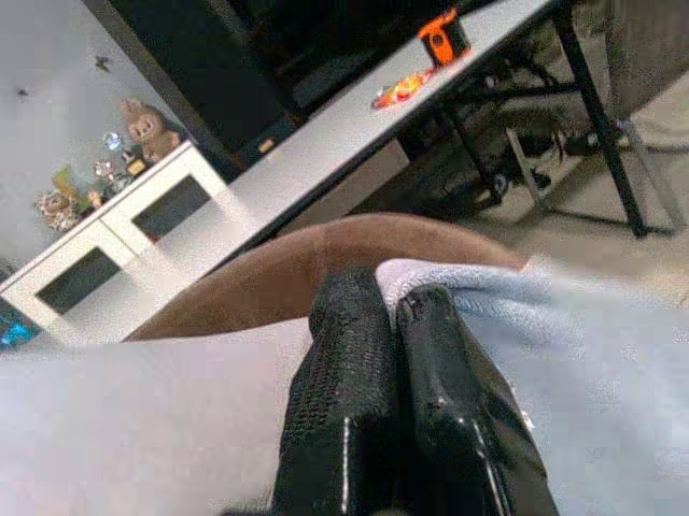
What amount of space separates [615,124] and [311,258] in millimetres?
863

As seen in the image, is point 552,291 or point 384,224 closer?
point 552,291

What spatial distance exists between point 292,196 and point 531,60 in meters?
0.677

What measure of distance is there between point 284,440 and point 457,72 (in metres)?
0.891

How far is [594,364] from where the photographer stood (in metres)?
0.101

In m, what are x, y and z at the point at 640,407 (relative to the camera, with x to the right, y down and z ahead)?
(0.065, 0.033, 0.098)

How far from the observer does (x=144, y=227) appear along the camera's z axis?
4.368 feet

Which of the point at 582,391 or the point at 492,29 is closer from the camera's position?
the point at 582,391

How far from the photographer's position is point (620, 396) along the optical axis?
3.89 inches

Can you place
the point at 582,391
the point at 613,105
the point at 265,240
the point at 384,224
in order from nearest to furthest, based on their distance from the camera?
the point at 582,391, the point at 384,224, the point at 265,240, the point at 613,105

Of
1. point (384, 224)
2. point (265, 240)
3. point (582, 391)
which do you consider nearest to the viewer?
point (582, 391)

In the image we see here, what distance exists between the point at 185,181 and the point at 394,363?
1386 mm

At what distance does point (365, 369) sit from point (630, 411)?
0.235 feet

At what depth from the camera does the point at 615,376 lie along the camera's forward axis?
10.1 cm

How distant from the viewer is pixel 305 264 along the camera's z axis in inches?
25.34

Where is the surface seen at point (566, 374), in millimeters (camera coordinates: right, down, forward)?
(50, 26, 100)

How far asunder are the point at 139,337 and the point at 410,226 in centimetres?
47.1

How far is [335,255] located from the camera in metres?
0.624

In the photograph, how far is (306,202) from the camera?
0.787 m

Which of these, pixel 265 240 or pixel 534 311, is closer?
pixel 534 311

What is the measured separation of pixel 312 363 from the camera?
0.067m

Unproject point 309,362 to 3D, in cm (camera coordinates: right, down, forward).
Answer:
(-0.6, 1.6, 6.8)

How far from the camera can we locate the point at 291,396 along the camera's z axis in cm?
6.6
